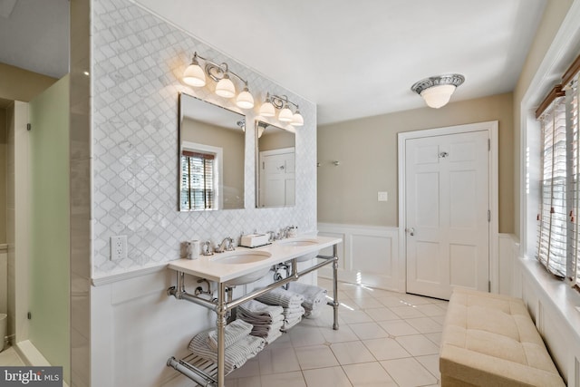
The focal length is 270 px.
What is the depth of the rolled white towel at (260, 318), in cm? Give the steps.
Endpoints: (237, 318), (283, 318)
Actual size ~ 35.2 cm
Apparent size = 283 - 237 = 46 px
Depth = focal length * actual size / apparent size = 270 * 35.2 / 46 = 206.6 cm
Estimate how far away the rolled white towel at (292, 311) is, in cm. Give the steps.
Endpoints: (283, 310), (305, 311)
Actual size ~ 18.2 cm
Apparent size = sqrt((305 - 283)**2 + (311 - 310)**2) = 22 px
Depth = focal length * actual size / apparent size = 270 * 18.2 / 22 = 223.4 cm
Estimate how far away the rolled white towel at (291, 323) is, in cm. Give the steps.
Endpoints: (281, 329), (302, 316)
Actual size ~ 20.3 cm
Apparent size = sqrt((302 - 281)**2 + (329 - 316)**2) = 25 px
Depth = focal length * actual size / apparent size = 270 * 20.3 / 25 = 219.2 cm
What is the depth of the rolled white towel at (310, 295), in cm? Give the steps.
Endpoints: (290, 290), (326, 290)
Actual size ~ 35.6 cm
Apparent size = 326 - 290 = 36 px
Depth = focal length * actual size / apparent size = 270 * 35.6 / 36 = 267.0 cm
